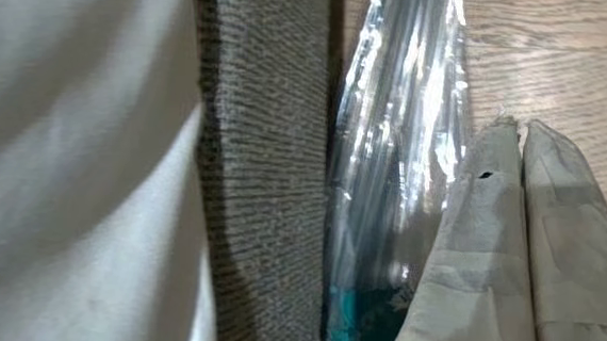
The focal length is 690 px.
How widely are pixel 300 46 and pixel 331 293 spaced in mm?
198

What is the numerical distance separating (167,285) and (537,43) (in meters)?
0.424

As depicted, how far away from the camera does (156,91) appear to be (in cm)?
23.4

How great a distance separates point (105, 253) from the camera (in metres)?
0.207

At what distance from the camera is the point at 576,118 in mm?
546

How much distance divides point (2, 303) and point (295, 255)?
23.8 centimetres

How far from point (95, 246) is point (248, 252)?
0.395 ft

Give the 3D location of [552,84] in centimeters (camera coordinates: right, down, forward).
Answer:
(20.7, -7.2, 55.0)

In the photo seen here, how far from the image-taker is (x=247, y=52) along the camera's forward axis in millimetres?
307

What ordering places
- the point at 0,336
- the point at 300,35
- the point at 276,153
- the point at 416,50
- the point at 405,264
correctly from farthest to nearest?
the point at 416,50 → the point at 405,264 → the point at 300,35 → the point at 276,153 → the point at 0,336

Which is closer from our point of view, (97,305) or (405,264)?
(97,305)

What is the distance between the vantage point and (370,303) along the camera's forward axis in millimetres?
500

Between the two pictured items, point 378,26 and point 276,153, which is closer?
point 276,153

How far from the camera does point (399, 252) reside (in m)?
0.501

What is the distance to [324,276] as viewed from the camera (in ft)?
1.696

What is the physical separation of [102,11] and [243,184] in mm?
124

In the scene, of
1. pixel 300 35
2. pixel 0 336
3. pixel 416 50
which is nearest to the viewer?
pixel 0 336

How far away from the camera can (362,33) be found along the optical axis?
561 mm

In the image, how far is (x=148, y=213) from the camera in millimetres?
228

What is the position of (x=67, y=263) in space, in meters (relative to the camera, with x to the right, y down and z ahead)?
(-0.058, 0.024, 0.192)

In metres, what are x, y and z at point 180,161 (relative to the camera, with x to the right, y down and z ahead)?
(-0.040, -0.003, 0.251)

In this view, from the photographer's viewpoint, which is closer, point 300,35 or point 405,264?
point 300,35

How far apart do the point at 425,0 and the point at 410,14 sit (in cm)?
1.7
